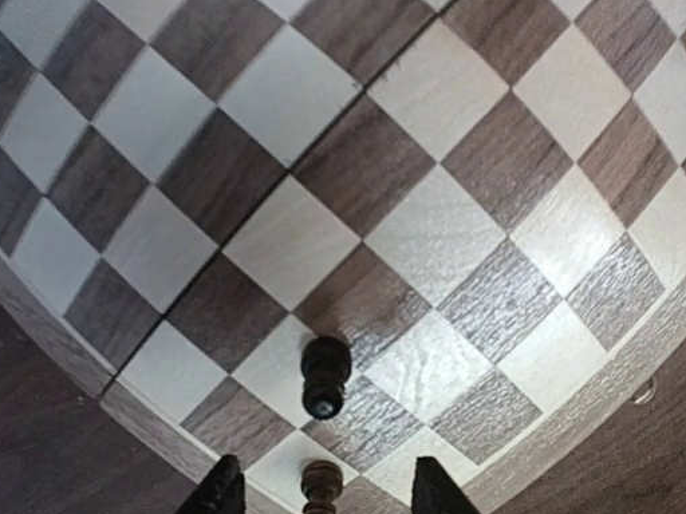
Q1. Does pixel (111, 230) appear closer to the camera than pixel (426, 478) in this picture? Return a boolean.
A1. false

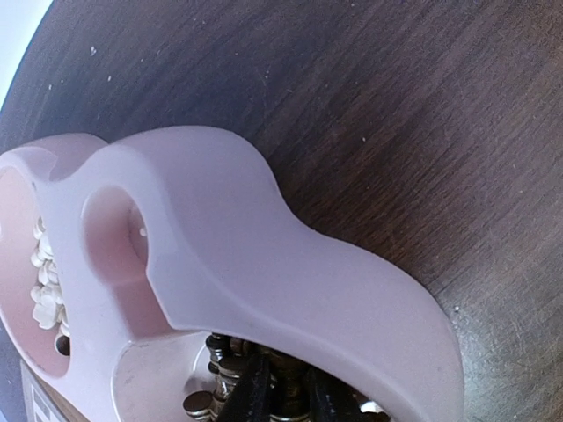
Q2. Does pixel (261, 318) appear closer to the camera than pixel (58, 332) in this picture? Return a boolean.
A2. true

